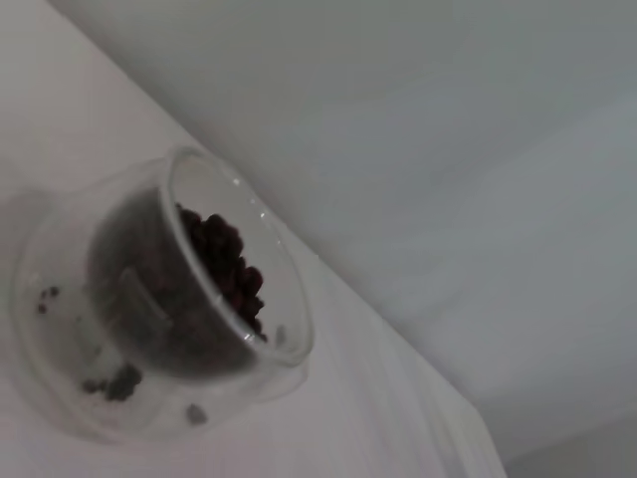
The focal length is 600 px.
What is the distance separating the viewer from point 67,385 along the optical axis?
0.701 ft

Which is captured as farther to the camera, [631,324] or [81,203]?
[631,324]

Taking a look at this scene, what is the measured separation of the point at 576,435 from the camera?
1.09 m

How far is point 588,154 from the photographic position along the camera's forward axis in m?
0.56

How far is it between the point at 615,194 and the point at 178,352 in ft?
1.82

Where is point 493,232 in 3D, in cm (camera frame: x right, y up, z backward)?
(18.4, 0.9, -61.9)

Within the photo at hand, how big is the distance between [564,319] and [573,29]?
0.43 meters

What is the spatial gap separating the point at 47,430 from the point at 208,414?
0.09m

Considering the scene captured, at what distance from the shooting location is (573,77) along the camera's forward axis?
19.38 inches

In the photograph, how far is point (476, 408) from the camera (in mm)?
918

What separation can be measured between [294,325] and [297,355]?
2.4cm

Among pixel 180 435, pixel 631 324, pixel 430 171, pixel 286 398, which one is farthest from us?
pixel 631 324

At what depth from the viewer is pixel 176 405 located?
26.1 centimetres

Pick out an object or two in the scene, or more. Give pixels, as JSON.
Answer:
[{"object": "glass", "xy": [170, 299]}]

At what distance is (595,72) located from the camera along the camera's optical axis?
0.49m

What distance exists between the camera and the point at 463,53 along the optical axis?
17.79 inches

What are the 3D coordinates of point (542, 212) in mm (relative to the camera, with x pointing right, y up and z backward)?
(232, 29, -612)

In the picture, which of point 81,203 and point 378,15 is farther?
point 378,15
